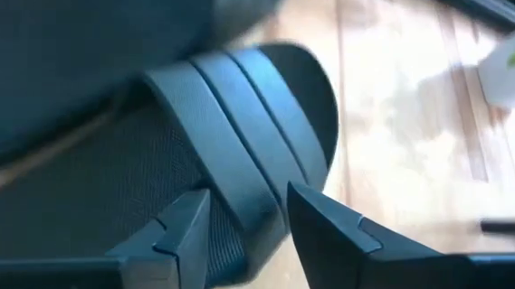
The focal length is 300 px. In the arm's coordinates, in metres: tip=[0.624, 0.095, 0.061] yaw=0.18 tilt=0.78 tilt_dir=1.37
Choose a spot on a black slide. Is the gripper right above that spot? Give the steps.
Black slide: at (239, 162)
Going straight down, the gripper lands at: (257, 194)
Gap right in the image: about -0.008 m
Gap up in the image: about 0.012 m
Image right, in the arm's axes = (cos(yaw), sin(yaw)) = (cos(0.18), sin(0.18)) = (0.984, 0.179)
Image up, in the arm's axes = (-sin(yaw), cos(yaw)) = (-0.179, 0.984)
Move = gap right * image right + gap up * image up = -0.008 * (0.984, 0.179) + 0.012 * (-0.179, 0.984) = (-0.010, 0.010) m
New position = tip + move = (0.624, 0.095) + (-0.010, 0.010) = (0.614, 0.105) m
Distance to move = sqrt((-0.010)^2 + 0.010^2) = 0.014 m
Lined up (within 0.02 m)? 0.014 < 0.02, so yes
